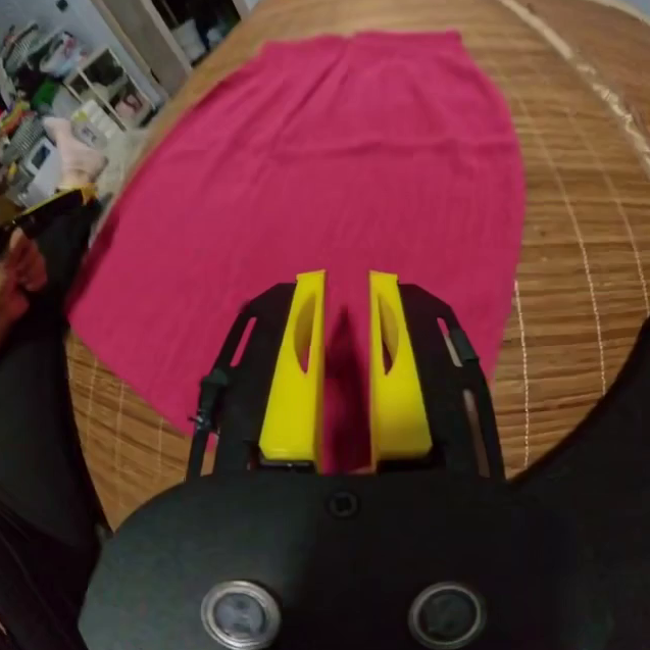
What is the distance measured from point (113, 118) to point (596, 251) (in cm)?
332.5

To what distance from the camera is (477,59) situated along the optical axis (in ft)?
1.018

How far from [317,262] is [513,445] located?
25.3cm

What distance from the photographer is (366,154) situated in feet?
1.013

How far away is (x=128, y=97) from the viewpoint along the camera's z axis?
70.35 inches

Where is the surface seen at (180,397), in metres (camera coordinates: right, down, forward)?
(-0.160, 0.083, 0.290)

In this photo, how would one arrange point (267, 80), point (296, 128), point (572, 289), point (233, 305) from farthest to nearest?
point (267, 80) → point (296, 128) → point (233, 305) → point (572, 289)

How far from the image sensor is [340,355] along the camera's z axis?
258 mm

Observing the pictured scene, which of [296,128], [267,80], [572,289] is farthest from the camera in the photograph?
[267,80]

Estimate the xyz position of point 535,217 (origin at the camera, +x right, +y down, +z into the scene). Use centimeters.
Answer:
(21.9, -10.6, 23.1)

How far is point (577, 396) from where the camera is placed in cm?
19.0

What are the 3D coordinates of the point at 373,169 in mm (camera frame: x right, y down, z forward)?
(57, -182, 300)

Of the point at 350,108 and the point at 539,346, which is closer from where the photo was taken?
the point at 539,346

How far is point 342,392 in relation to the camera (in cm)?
24.9

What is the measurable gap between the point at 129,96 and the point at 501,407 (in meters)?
3.426

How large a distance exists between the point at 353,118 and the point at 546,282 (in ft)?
1.073

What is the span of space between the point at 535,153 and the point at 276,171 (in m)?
0.338

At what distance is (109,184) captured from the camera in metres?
0.622

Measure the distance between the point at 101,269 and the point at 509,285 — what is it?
1.918ft

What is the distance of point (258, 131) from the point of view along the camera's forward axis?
1.230ft

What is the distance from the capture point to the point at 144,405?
1.005 feet

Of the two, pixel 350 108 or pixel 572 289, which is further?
pixel 350 108

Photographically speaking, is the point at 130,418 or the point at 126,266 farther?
the point at 126,266
